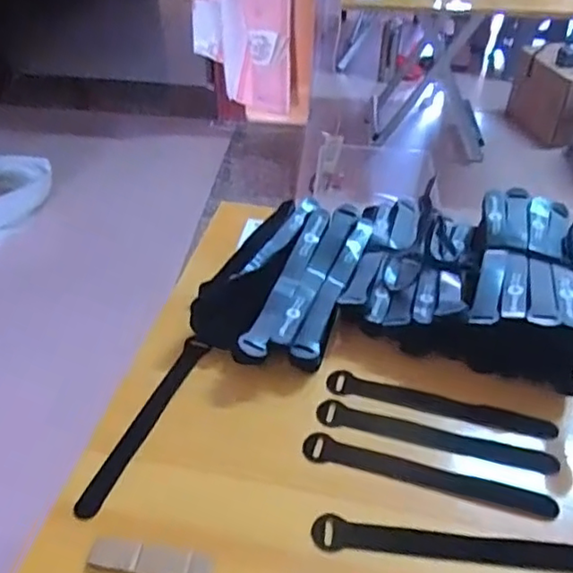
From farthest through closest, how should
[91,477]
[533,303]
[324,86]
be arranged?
[324,86] → [533,303] → [91,477]

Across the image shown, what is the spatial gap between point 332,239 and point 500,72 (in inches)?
85.91

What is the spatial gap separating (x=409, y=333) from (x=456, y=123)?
1.599 meters

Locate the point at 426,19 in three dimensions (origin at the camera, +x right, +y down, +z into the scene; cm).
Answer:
(45.1, -86.1, 192.6)

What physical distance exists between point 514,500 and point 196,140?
163.6cm

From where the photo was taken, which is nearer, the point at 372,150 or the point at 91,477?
the point at 91,477

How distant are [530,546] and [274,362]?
0.257m

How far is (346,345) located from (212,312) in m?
0.134

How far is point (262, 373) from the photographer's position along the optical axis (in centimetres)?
55.4

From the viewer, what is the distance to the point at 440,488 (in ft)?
1.561

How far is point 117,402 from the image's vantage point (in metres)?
0.519

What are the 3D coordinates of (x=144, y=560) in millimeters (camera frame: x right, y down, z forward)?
(-100, 192, 421)

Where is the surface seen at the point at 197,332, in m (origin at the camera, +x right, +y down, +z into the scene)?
(-0.086, 0.044, 0.574)

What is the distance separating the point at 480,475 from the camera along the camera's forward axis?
0.486 metres

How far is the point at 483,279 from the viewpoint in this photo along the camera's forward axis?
553 millimetres

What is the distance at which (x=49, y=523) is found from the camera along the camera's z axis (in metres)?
0.439

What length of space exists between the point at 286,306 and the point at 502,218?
0.809ft

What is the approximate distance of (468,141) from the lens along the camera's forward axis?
76.19 inches

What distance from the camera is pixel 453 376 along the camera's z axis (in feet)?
1.822

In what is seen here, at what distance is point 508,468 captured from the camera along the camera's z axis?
492 millimetres

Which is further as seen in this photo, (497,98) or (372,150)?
(497,98)

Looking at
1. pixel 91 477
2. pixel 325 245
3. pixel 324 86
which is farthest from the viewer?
pixel 324 86

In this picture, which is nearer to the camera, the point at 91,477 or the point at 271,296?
the point at 91,477
